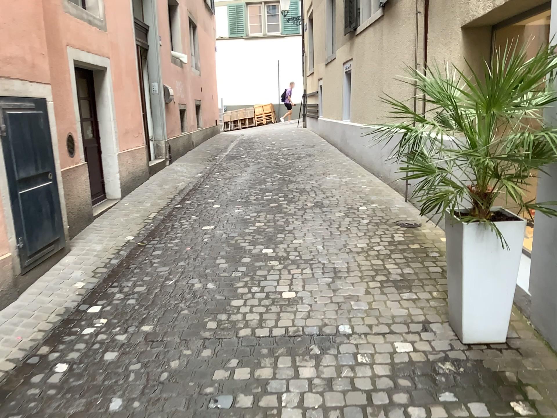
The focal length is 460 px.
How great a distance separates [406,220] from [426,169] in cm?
254

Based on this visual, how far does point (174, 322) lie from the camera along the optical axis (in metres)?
2.94

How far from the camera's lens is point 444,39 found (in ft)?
14.7

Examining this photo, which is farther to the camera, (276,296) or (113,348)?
(276,296)

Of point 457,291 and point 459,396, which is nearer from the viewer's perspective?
point 459,396

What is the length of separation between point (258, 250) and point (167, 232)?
122cm

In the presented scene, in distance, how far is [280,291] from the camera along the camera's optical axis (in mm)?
3289

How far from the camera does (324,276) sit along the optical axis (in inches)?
138

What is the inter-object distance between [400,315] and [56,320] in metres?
2.20

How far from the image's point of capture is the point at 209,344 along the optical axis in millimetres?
2680

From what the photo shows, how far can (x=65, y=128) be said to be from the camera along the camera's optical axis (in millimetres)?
4133

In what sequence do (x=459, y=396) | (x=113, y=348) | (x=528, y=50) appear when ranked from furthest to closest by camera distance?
(x=528, y=50), (x=113, y=348), (x=459, y=396)

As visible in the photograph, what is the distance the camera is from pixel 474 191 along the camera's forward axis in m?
2.18

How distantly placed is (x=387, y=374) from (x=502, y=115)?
4.56 ft

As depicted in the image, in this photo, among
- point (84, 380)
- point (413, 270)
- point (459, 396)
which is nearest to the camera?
point (459, 396)

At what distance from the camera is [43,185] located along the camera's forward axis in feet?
12.0

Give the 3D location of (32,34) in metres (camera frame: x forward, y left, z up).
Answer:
(3.55, 1.85, 1.34)

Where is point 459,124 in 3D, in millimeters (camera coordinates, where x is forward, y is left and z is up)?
(2279, -913, 419)

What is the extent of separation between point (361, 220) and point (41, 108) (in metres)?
3.16

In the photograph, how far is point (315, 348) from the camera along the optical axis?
2588 mm

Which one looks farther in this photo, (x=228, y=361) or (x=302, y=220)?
(x=302, y=220)

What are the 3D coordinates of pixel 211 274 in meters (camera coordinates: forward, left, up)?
(3.66, 0.50, -0.52)

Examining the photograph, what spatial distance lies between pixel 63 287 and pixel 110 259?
0.65 metres
